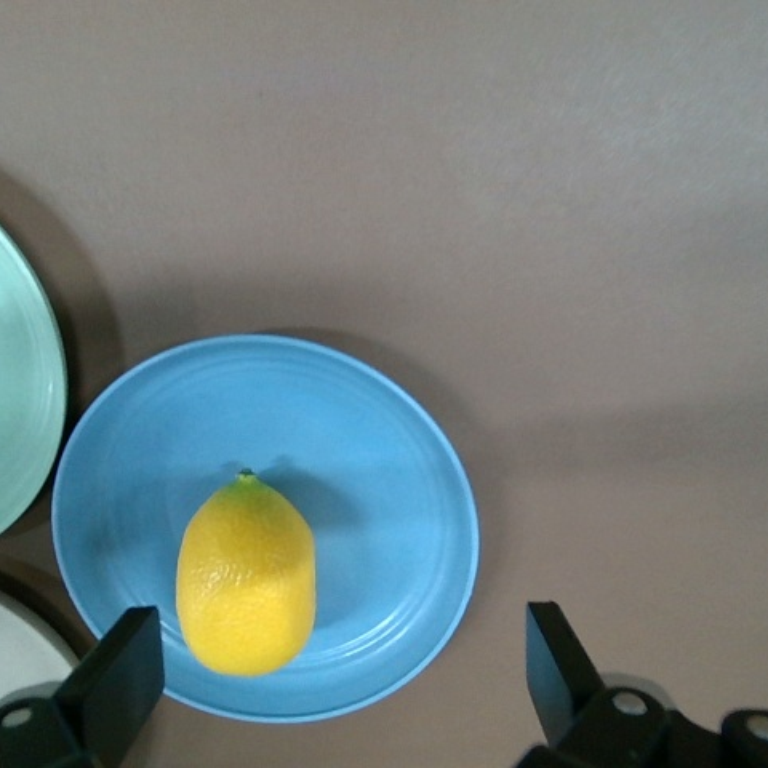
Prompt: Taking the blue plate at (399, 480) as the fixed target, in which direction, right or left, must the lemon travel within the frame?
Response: Right

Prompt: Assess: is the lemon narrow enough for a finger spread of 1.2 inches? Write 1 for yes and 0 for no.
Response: 0

